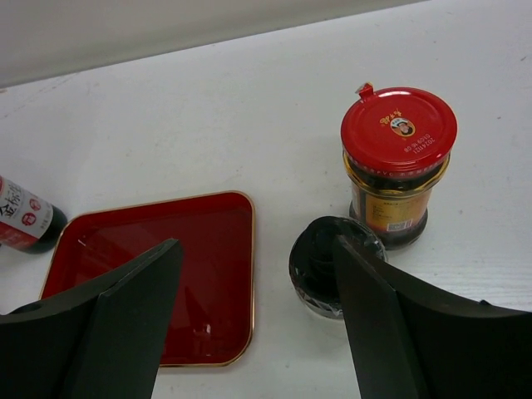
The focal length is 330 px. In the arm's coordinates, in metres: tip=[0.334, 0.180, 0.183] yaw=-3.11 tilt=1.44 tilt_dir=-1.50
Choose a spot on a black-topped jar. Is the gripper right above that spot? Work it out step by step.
Black-topped jar: at (311, 266)
Spot straight below the gripper: (314, 321)
Error right in the image: about 0.017 m
Error up in the image: about 0.004 m
Image right, in the arm's axes = (cos(yaw), sin(yaw)) = (cos(-3.11), sin(-3.11)) = (-1.000, -0.032)
Image up, in the arm's axes = (-sin(yaw), cos(yaw)) = (0.032, -1.000)
Move = error right * image right + error up * image up = 0.017 * (-1.000, -0.032) + 0.004 * (0.032, -1.000) = (-0.017, -0.005) m
Goal = tip + move = (0.334, 0.180) + (-0.017, -0.005) = (0.317, 0.175) m
Distance to move = sqrt((-0.017)^2 + (-0.005)^2) = 0.018 m
Lined up (within 0.02 m)? 0.018 < 0.02, so yes
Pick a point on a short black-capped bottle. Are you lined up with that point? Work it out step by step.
Short black-capped bottle: at (32, 224)
Spot straight below the gripper: (314, 321)
Error right in the image: about -0.303 m
Error up in the image: about 0.115 m
Image right, in the arm's axes = (cos(yaw), sin(yaw)) = (cos(-3.11), sin(-3.11)) = (-1.000, -0.032)
Image up, in the arm's axes = (-sin(yaw), cos(yaw)) = (0.032, -1.000)
Move = error right * image right + error up * image up = -0.303 * (-1.000, -0.032) + 0.115 * (0.032, -1.000) = (0.307, -0.105) m
Goal = tip + move = (0.334, 0.180) + (0.307, -0.105) = (0.641, 0.075) m
Distance to move = sqrt(0.307^2 + (-0.105)^2) = 0.324 m
Lined up (within 0.02 m)? 0.324 >= 0.02, so no
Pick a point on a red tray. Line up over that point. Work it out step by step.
Red tray: at (211, 324)
Spot straight below the gripper: (314, 321)
Error right in the image: about -0.095 m
Error up in the image: about 0.003 m
Image right, in the arm's axes = (cos(yaw), sin(yaw)) = (cos(-3.11), sin(-3.11)) = (-1.000, -0.032)
Image up, in the arm's axes = (-sin(yaw), cos(yaw)) = (0.032, -1.000)
Move = error right * image right + error up * image up = -0.095 * (-1.000, -0.032) + 0.003 * (0.032, -1.000) = (0.095, 0.000) m
Goal = tip + move = (0.334, 0.180) + (0.095, 0.000) = (0.429, 0.180) m
Distance to move = sqrt(0.095^2 + 0.000^2) = 0.095 m
Already lined up (within 0.02 m)? 0.095 >= 0.02, so no
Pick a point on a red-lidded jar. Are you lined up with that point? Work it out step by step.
Red-lidded jar: at (397, 129)
Spot straight below the gripper: (314, 321)
Error right in the image: about 0.078 m
Error up in the image: about 0.076 m
Image right, in the arm's axes = (cos(yaw), sin(yaw)) = (cos(-3.11), sin(-3.11)) = (-1.000, -0.032)
Image up, in the arm's axes = (-sin(yaw), cos(yaw)) = (0.032, -1.000)
Move = error right * image right + error up * image up = 0.078 * (-1.000, -0.032) + 0.076 * (0.032, -1.000) = (-0.076, -0.078) m
Goal = tip + move = (0.334, 0.180) + (-0.076, -0.078) = (0.258, 0.102) m
Distance to move = sqrt((-0.076)^2 + (-0.078)^2) = 0.109 m
Lined up (within 0.02 m)? 0.109 >= 0.02, so no
